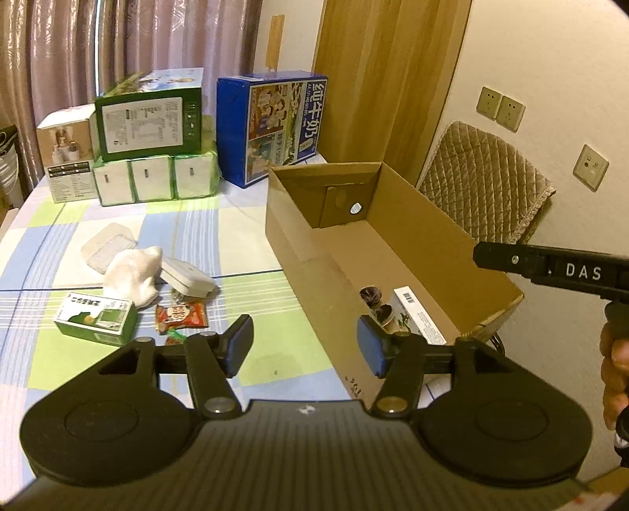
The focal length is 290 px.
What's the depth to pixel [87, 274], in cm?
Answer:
37.0 cm.
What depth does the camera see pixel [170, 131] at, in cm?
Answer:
It's about 45.7 cm away.
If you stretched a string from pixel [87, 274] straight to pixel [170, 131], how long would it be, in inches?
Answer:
Estimated: 11.2 in.
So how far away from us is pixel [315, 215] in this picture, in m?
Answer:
0.517 m, roughly.
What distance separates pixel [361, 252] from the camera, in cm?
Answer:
That's 51.2 cm.
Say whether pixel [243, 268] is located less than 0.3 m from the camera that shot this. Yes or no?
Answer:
No
